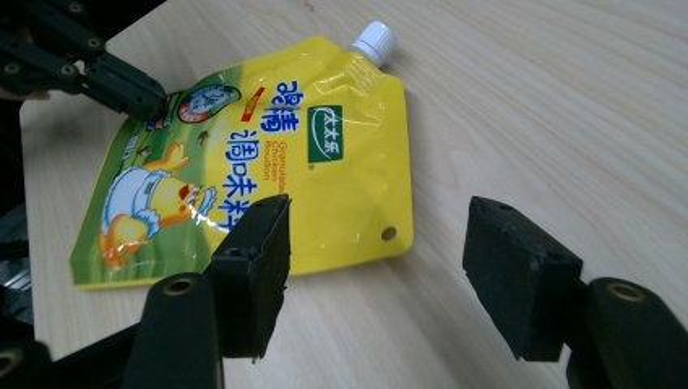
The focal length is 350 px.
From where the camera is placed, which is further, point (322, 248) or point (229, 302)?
point (322, 248)

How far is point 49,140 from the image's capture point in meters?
0.299

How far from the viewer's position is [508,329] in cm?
7.9

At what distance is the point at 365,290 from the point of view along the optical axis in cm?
16.1

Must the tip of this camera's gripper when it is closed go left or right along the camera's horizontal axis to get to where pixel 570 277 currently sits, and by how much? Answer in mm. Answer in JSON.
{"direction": "right", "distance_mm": 35}

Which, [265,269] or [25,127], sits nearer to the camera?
[265,269]

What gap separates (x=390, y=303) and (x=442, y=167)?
0.072m

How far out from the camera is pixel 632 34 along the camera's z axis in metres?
0.182

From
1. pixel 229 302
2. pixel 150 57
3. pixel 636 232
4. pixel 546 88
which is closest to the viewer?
pixel 229 302

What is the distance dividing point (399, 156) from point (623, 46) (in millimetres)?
130

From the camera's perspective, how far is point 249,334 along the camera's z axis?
71 millimetres

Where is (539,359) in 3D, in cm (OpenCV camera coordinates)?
(4.1, 3.5, 7.4)

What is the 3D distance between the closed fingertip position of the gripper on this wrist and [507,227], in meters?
0.043

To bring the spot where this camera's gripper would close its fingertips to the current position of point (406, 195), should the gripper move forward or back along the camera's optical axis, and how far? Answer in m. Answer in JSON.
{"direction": "forward", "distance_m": 0.054}

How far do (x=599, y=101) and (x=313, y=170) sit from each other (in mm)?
144

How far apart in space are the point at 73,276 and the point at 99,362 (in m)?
0.179

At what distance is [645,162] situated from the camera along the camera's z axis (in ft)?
0.495

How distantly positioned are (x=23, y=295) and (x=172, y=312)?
150.2 centimetres

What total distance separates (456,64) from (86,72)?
21.9 cm

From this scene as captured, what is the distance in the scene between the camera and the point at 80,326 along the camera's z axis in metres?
0.198

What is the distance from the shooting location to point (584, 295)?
66mm

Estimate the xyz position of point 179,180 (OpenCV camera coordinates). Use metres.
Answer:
(-0.091, -0.008, 0.195)

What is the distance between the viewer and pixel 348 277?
0.546 ft

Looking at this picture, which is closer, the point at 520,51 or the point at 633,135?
the point at 633,135

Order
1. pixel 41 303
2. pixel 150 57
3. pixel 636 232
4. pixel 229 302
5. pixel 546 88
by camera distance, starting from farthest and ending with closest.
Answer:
pixel 150 57 → pixel 41 303 → pixel 546 88 → pixel 636 232 → pixel 229 302

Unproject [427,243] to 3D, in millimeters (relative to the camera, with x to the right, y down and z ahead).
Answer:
(39, 23, 163)

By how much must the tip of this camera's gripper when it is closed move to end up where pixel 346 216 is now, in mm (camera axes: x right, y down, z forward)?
(-7, 4, 53)
